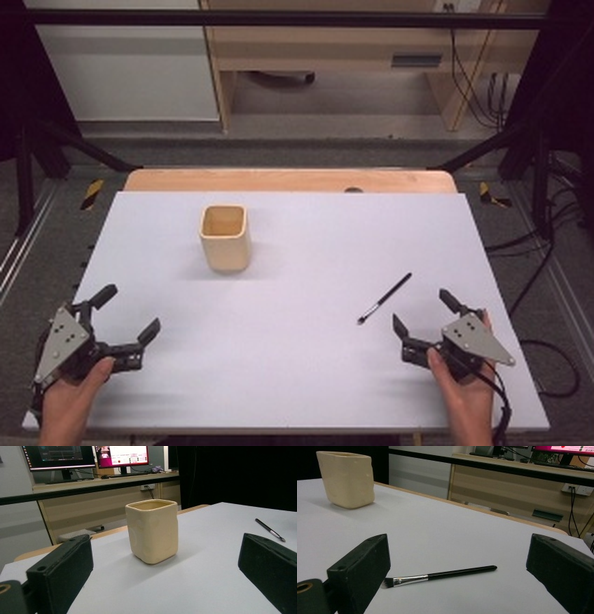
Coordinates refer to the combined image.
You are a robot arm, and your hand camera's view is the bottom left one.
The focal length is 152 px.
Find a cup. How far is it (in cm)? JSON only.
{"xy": [152, 530], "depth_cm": 25.7}
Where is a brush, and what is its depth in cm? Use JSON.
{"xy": [270, 530], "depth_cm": 38.0}
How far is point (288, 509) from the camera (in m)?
0.915
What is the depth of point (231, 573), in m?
0.250
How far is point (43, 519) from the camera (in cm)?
120.1
